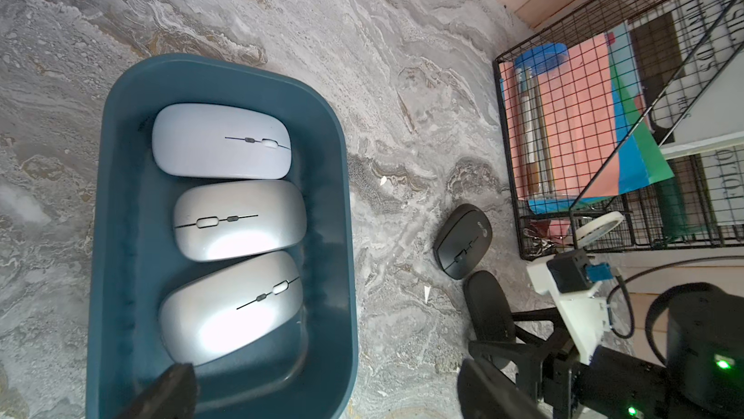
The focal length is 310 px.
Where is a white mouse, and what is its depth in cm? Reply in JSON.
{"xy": [212, 140], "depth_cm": 24.3}
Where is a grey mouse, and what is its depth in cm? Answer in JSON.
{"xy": [461, 245], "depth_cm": 35.8}
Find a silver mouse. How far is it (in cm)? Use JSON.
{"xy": [214, 315], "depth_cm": 22.4}
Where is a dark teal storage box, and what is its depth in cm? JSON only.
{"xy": [276, 390], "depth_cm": 25.5}
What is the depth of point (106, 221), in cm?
17.0
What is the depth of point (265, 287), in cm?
24.5
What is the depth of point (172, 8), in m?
0.269
